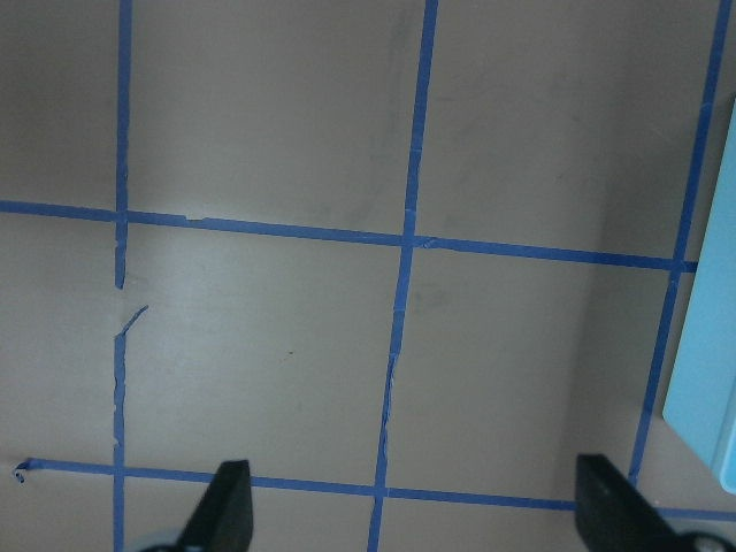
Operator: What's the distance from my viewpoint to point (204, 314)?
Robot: 47.1 cm
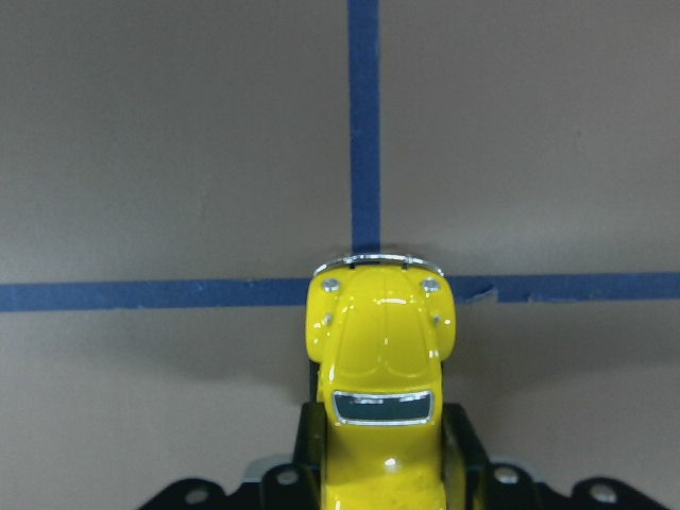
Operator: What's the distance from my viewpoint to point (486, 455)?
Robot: 12.4 cm
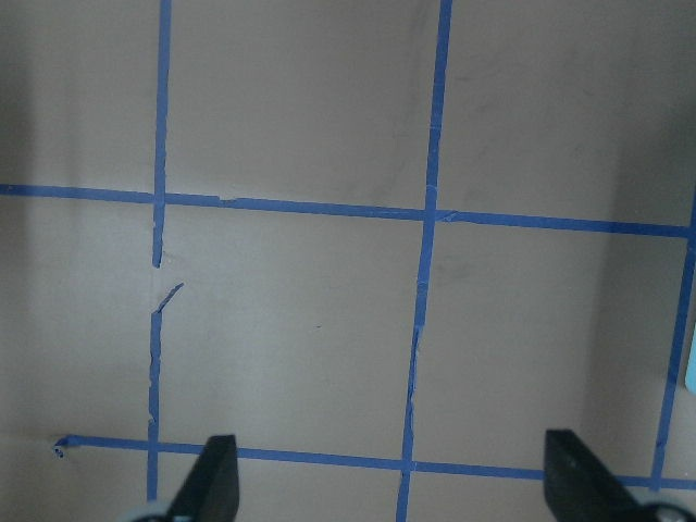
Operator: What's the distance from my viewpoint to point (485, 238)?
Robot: 45.5 cm
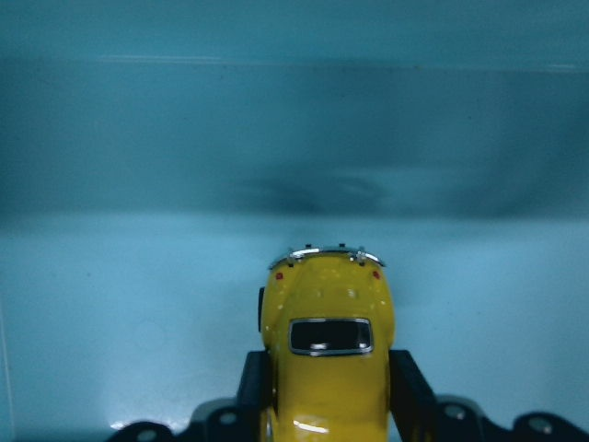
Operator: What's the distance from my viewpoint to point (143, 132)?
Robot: 16.9 cm
